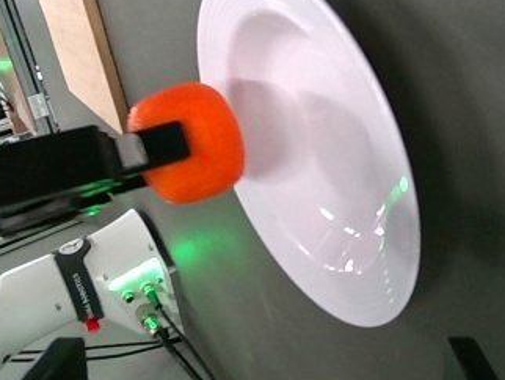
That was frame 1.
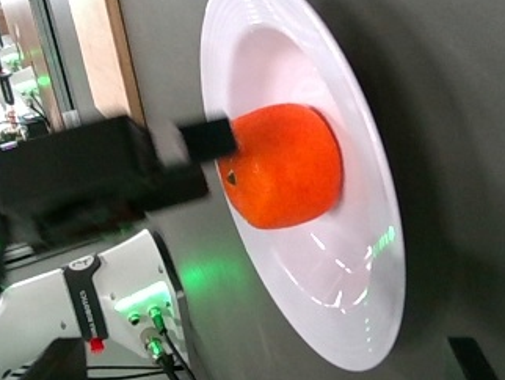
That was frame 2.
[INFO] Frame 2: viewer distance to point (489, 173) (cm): 22.6
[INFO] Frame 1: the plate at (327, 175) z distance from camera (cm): 36.9
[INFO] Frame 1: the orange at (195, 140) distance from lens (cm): 36.0
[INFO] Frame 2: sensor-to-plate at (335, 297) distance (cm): 33.4
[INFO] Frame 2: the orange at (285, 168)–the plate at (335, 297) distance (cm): 8.1
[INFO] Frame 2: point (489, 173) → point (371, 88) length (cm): 8.0
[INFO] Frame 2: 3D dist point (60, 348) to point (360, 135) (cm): 14.3
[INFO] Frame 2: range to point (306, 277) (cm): 36.5
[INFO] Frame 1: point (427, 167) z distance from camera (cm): 29.4
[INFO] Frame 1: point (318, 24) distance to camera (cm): 26.8
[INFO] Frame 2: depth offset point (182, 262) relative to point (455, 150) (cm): 59.1
